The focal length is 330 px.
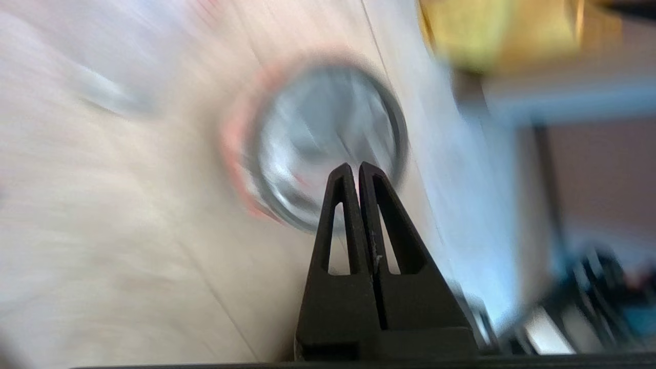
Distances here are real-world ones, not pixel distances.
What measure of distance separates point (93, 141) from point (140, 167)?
8.6 centimetres

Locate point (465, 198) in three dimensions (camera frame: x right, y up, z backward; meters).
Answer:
(0.431, -0.029, -1.030)

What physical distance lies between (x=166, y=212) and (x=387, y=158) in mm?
429

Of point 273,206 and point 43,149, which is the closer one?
point 273,206

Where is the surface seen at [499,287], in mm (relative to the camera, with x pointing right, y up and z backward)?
(600, -342, -1139)

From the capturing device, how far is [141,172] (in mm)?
612

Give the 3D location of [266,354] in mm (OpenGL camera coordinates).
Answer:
(-137, -376, -746)

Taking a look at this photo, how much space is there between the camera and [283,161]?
47.1 centimetres

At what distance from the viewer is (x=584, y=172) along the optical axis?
1114mm

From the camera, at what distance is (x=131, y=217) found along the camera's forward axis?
0.610 meters

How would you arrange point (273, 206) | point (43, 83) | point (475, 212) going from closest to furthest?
1. point (273, 206)
2. point (43, 83)
3. point (475, 212)

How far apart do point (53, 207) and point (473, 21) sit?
3.155 ft

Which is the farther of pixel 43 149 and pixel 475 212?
pixel 475 212

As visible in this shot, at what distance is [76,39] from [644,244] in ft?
5.261

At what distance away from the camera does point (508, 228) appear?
3.747 feet

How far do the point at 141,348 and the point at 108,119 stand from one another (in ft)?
1.436

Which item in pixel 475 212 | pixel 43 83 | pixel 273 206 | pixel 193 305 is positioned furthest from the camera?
pixel 475 212

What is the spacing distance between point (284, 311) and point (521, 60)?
0.836 metres

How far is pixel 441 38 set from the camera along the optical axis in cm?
86.8

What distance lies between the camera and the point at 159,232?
0.632 meters

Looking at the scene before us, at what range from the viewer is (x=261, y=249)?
0.730m

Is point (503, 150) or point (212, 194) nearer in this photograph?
point (212, 194)

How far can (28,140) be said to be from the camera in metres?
0.539
